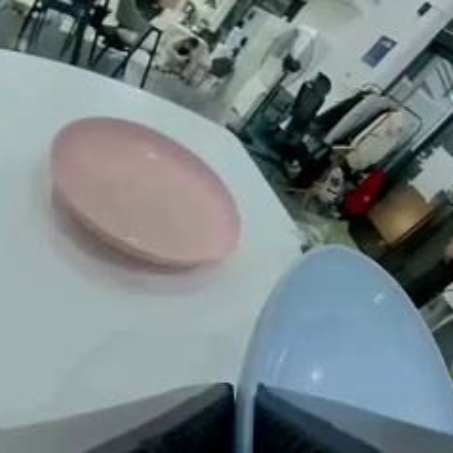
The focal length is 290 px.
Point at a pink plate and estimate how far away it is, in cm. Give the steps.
Pixel: (143, 193)
Opposite edges: (51, 148), (237, 241)
Size in pixels = √((237 - 51)² + (241 - 148)²) = 208 px
Actual size ≈ 24.2 cm
Distance from the camera = focal length · actual size / size in pixels = 290 · 24.2 / 208 = 33.7 cm
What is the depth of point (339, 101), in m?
3.836
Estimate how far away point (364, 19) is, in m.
3.605
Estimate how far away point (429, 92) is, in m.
3.227
